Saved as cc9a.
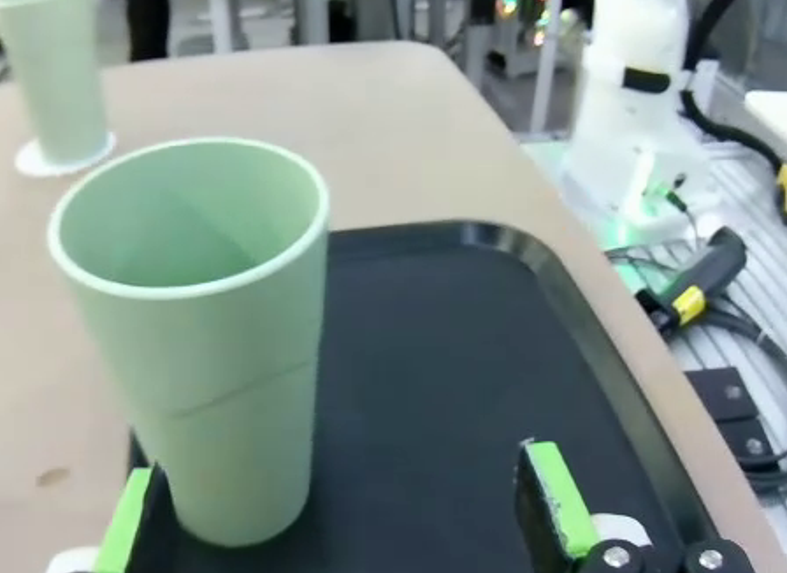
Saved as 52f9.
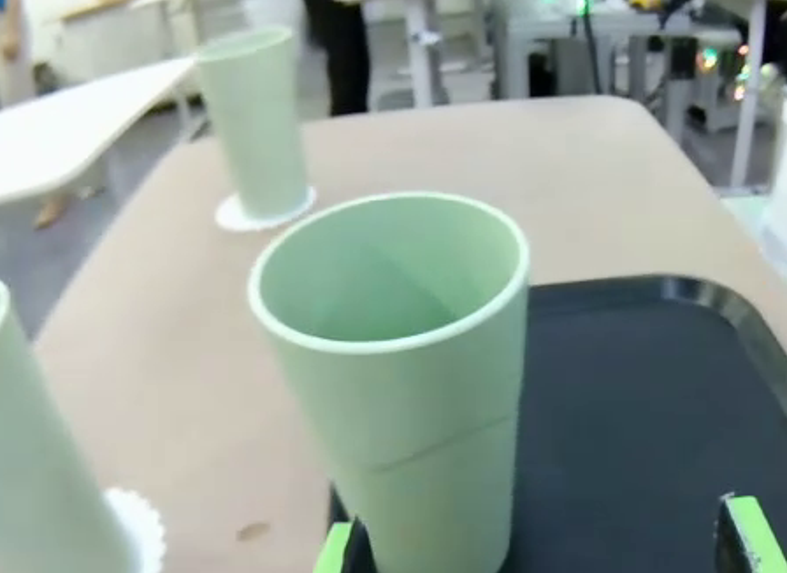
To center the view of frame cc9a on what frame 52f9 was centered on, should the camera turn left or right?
Left
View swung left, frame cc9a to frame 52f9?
Yes
